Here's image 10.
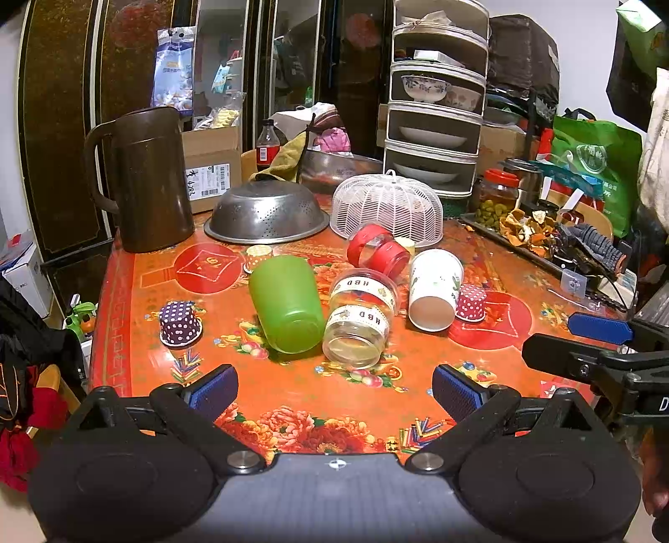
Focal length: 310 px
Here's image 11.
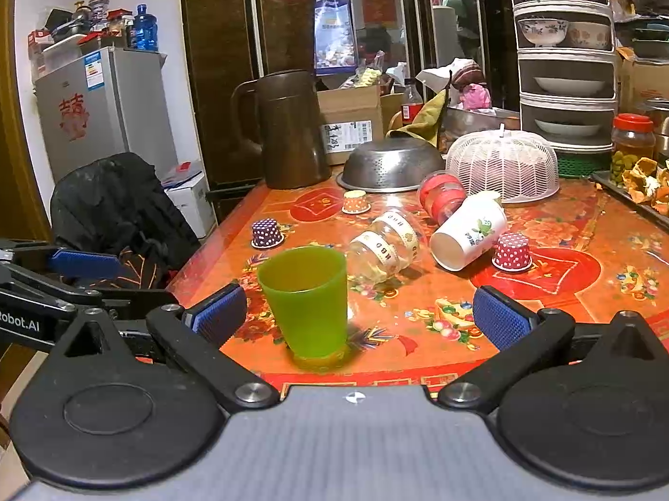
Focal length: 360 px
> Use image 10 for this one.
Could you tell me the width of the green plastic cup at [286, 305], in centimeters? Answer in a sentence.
Measured across, the green plastic cup at [286, 305] comes to 6.3 cm.
